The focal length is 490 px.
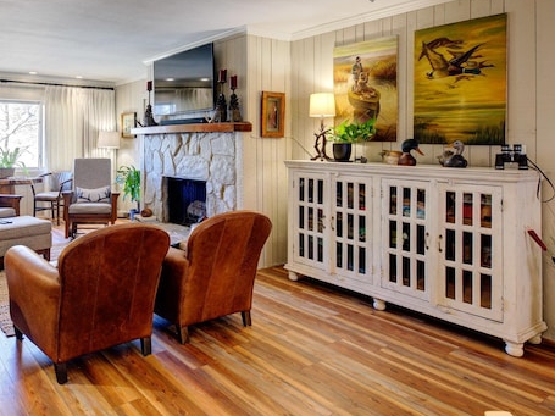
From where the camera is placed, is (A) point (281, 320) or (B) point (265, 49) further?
(B) point (265, 49)

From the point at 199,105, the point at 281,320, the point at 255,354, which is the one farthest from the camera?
the point at 199,105

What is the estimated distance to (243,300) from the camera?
3.46 metres

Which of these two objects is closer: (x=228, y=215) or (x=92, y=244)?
(x=92, y=244)

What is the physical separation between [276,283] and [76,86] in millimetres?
5757

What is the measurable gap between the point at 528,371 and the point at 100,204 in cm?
548

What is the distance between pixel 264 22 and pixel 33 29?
7.53 ft

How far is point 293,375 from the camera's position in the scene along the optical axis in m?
2.77

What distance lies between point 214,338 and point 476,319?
1.71m

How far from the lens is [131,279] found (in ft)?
9.11

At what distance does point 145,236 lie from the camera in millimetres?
2717

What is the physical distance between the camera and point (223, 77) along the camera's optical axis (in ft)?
16.4

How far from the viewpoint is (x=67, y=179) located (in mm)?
8137

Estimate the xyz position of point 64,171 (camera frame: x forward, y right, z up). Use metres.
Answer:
(8.33, -3.55, 0.61)

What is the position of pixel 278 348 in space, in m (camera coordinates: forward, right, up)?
(3.14, 0.01, -0.89)

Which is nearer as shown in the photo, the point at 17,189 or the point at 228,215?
the point at 228,215

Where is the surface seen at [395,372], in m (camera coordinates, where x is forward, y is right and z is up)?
(2.78, 0.67, -0.93)

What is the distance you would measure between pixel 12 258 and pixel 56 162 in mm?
5793

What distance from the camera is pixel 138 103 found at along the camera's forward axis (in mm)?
8132

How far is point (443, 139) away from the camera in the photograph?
12.1ft

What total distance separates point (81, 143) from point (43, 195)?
1.30 metres

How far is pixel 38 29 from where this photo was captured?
16.1 ft

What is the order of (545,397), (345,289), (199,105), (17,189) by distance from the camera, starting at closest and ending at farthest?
(545,397) < (345,289) < (199,105) < (17,189)
